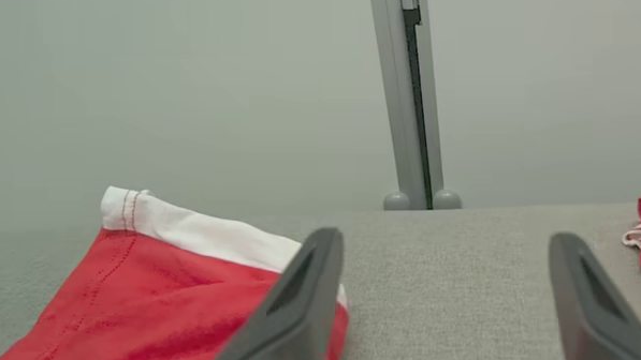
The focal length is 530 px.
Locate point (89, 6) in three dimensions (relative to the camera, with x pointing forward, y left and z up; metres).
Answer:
(0.778, 0.286, 0.220)

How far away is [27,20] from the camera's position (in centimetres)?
81.6

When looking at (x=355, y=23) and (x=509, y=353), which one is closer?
(x=509, y=353)

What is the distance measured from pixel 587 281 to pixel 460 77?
1.980 ft

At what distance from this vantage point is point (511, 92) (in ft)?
2.108

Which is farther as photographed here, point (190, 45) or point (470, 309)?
point (190, 45)

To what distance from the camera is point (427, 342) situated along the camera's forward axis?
0.277m

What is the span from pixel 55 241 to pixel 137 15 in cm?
35.4

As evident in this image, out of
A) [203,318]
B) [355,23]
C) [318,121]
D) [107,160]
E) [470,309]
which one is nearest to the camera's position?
[203,318]

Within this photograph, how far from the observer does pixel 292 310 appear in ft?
0.282

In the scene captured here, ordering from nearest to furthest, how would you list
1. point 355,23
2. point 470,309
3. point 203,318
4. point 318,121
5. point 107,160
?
point 203,318 < point 470,309 < point 355,23 < point 318,121 < point 107,160

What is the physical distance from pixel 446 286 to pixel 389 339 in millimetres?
57

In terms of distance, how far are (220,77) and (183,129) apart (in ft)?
0.336

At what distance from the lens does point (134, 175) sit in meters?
0.872

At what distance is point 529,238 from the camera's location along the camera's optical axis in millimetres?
360

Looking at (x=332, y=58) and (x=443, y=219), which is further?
(x=332, y=58)

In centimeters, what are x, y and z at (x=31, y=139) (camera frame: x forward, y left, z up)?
(90.6, 41.6, 5.7)

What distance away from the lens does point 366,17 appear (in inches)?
26.17

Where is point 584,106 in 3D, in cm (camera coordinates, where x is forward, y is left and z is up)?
(61.8, -32.6, 9.6)

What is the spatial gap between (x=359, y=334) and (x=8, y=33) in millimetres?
746

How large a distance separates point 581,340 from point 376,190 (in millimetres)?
684

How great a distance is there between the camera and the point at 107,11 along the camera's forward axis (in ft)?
2.534

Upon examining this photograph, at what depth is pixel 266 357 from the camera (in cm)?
7.8
